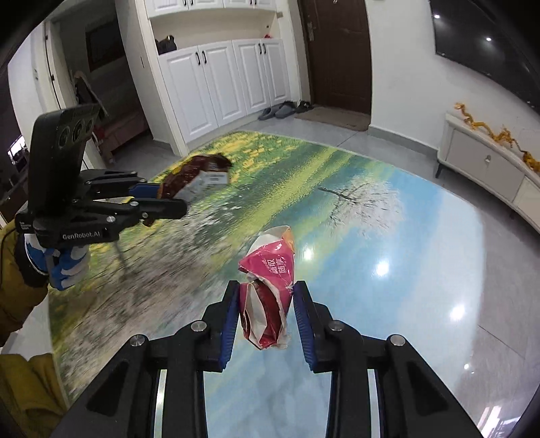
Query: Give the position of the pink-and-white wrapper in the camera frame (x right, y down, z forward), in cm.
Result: (0.1, 1.6, 11.8)
